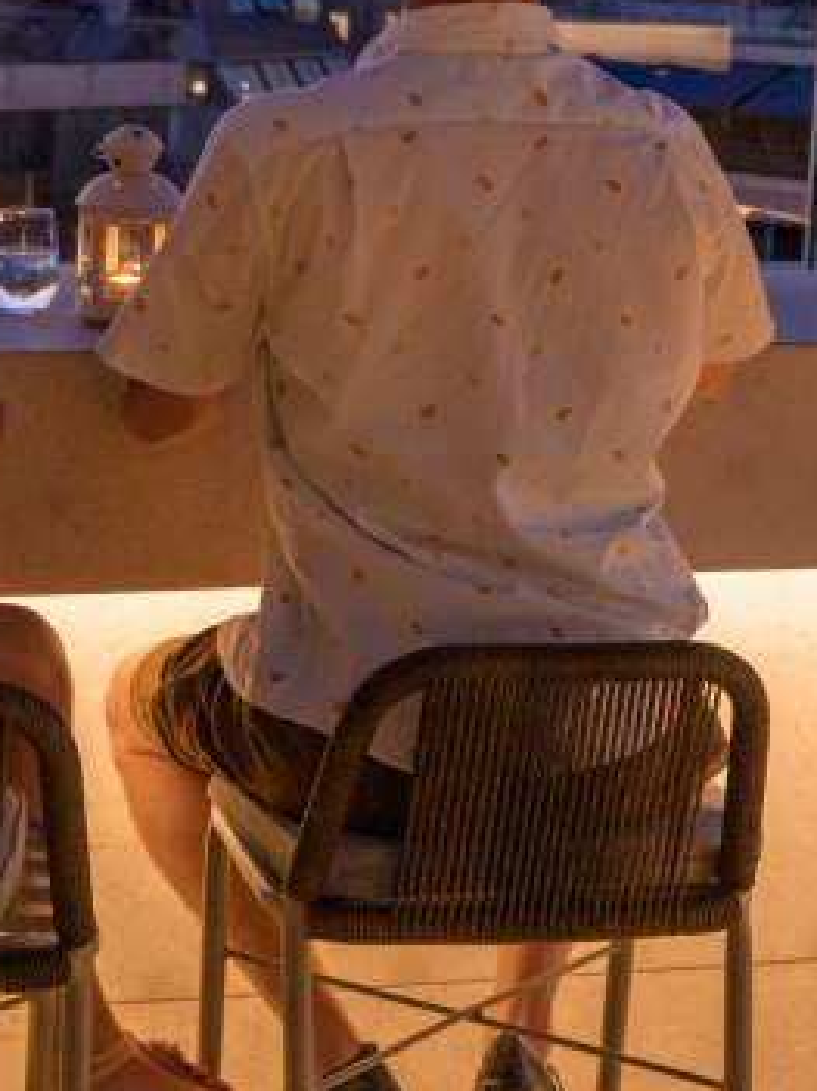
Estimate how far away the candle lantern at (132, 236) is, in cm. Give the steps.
Edges: (153, 132), (83, 317)
True span ~ 18.2 cm
Span in the image = sqrt((153 - 83)**2 + (317 - 132)**2) = 198 px
Focal length ~ 2220 px
Distance = focal length * true span / span in the image = 2220 * 18.2 / 198 = 204.1 cm
